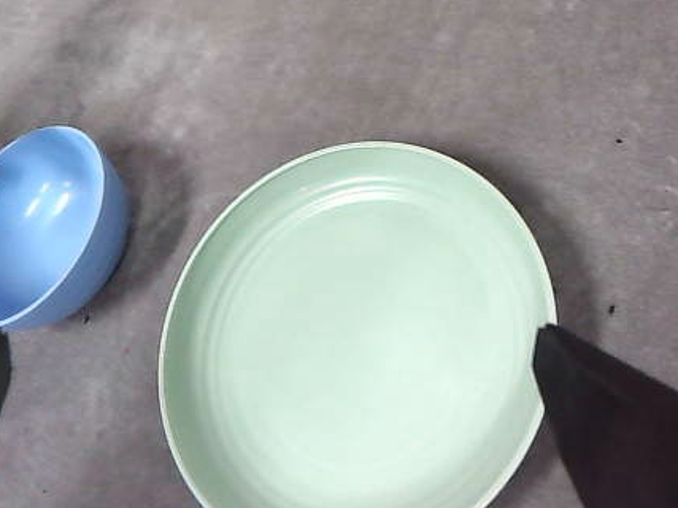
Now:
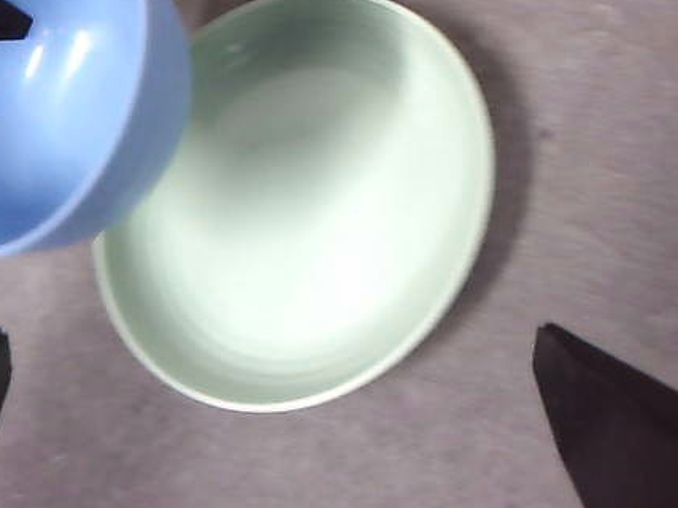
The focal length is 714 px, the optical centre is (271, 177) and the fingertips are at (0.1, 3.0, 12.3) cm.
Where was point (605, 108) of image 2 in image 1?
[672, 290]
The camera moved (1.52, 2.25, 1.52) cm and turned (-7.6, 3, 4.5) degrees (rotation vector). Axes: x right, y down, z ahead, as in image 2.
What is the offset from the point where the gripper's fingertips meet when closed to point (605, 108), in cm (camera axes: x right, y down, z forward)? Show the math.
Match in image 1: (672, 290)
Lens distortion: small
Corrected for the turn = (672, 290) rotated by (7.6, -3, -4.5) degrees = (624, 164)
Parallax in y = 164 - 108 = 56 px
Pixels from centre = 164 - 177 = -13 px
Depth = (focal length · move down - pixels from centre · move ahead) / parallax = (714 · 2.25 - (-13) · 1.52) / 56 = (1606.5 - (-19.76)) / 56 = 1626.26 / 56 = 29.0 cm
Right of the camera = (x - centre x) · depth / focal length = (605 - 271) · 29.0 / 714 = 13.6 cm
Down from the camera = (y - centre y) · depth / focal length = (108 - 177) · 29.0 / 714 = -2.8 cm
From the fingertips = (right, down, depth) - fingertips = (13.6, -2.8, 29.0) - (0.1, 3.0, 12.3) = (13.5, -5.8, 16.7) cm
Between the fingers? no
